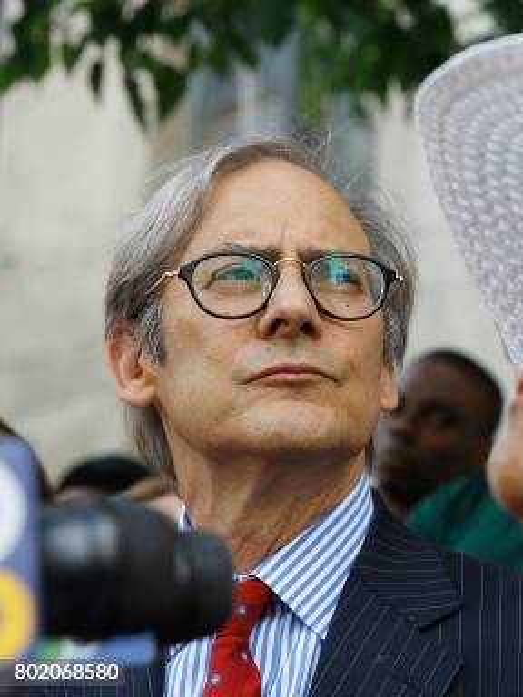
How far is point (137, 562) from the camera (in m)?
0.889
